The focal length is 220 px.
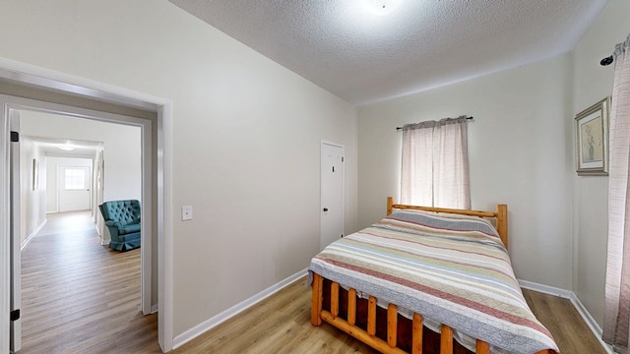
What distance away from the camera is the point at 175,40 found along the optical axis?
1766mm

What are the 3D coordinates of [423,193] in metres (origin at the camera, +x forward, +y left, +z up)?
(3.32, -1.68, -0.25)

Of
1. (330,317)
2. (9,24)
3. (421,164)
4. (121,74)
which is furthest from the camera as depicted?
(421,164)

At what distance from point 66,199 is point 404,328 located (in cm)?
1326

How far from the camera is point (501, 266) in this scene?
165cm

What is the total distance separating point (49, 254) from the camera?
3.84 metres

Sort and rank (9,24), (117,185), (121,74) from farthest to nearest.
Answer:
1. (117,185)
2. (121,74)
3. (9,24)

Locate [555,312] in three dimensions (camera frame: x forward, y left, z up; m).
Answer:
(2.18, -2.44, -1.37)

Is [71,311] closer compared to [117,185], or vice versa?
[71,311]

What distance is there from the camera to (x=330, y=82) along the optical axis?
315 cm

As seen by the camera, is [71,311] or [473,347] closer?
[473,347]

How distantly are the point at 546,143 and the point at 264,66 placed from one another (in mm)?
3438

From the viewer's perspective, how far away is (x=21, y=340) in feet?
5.77

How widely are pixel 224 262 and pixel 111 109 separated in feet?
5.85

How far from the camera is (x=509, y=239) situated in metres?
2.74

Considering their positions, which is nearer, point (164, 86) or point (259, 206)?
point (164, 86)

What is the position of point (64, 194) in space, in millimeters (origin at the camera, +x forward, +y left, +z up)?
(8891, 10353, -712)

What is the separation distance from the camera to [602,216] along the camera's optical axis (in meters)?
1.83

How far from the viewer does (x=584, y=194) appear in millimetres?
2139

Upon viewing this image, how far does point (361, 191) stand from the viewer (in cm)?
408

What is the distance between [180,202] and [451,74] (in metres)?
3.50

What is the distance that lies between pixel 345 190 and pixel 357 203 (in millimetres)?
488

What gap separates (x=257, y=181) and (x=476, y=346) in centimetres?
218
